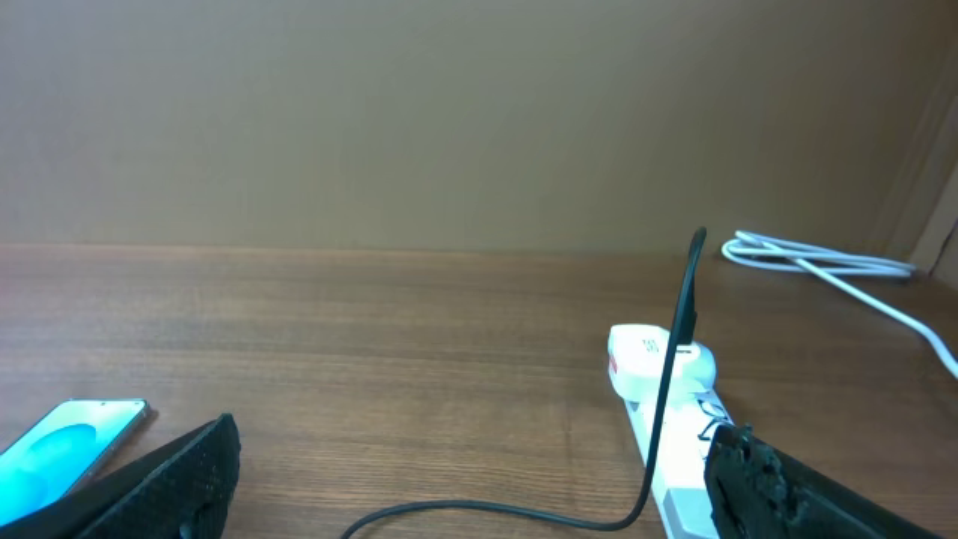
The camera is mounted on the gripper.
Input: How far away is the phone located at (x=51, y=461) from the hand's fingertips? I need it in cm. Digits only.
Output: 35.7
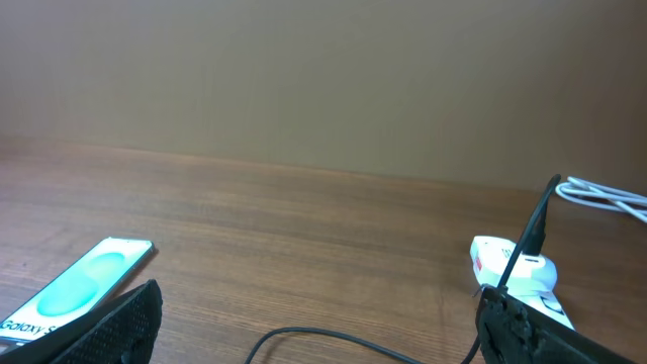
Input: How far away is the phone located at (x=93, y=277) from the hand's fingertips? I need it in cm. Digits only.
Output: 35.2
